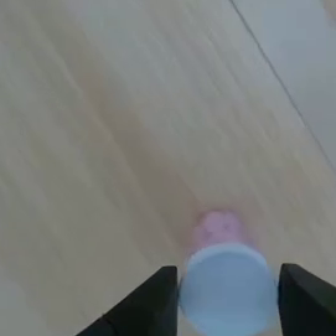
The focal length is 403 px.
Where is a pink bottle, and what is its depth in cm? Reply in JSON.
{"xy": [223, 286], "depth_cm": 10.3}
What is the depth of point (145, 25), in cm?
15.3
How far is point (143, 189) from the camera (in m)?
0.17
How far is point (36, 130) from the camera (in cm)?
16.1
